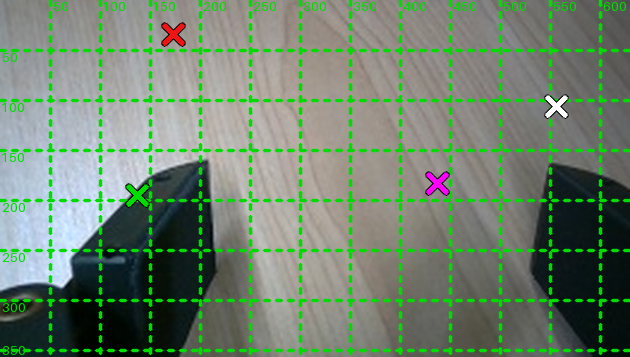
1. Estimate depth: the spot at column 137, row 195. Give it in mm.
78 mm.
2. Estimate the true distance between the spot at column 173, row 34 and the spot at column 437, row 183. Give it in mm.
77 mm.
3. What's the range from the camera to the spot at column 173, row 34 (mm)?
136 mm.
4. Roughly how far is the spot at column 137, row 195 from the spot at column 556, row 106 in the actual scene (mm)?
105 mm.
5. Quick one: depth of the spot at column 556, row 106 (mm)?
131 mm.
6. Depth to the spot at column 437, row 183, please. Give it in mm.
119 mm.
